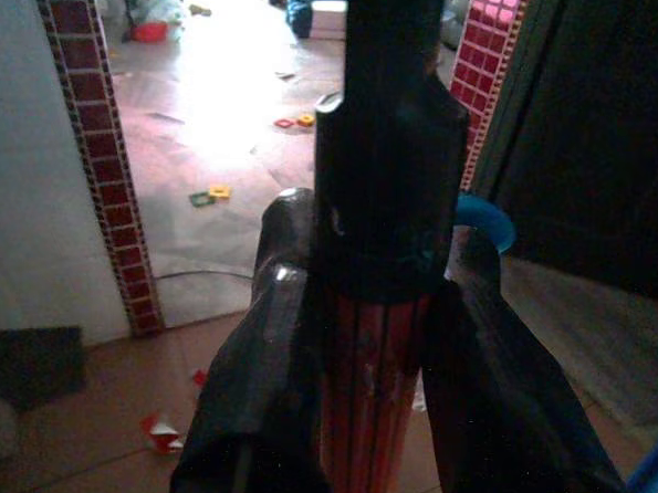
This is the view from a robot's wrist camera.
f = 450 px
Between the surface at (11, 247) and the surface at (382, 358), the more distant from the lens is the surface at (11, 247).
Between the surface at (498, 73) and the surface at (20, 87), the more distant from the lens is the surface at (498, 73).
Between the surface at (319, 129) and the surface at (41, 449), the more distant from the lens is the surface at (41, 449).
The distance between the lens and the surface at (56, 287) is 931 millimetres.
